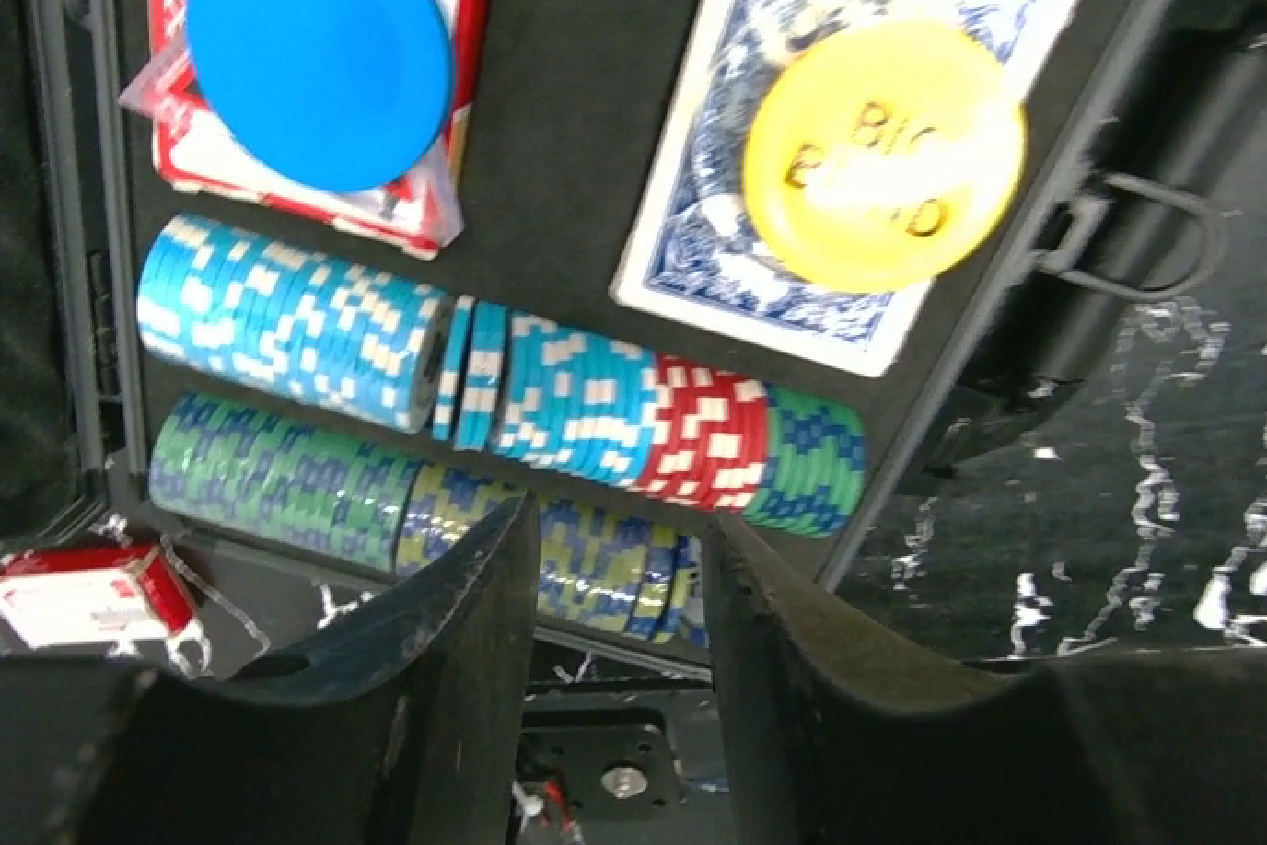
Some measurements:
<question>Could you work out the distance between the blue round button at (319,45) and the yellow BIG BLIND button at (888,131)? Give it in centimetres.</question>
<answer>10.4</answer>
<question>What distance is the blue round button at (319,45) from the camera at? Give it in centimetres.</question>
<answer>14.3</answer>
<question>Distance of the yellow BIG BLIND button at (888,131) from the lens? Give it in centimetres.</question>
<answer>14.4</answer>
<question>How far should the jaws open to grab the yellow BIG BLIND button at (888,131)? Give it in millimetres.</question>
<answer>51</answer>
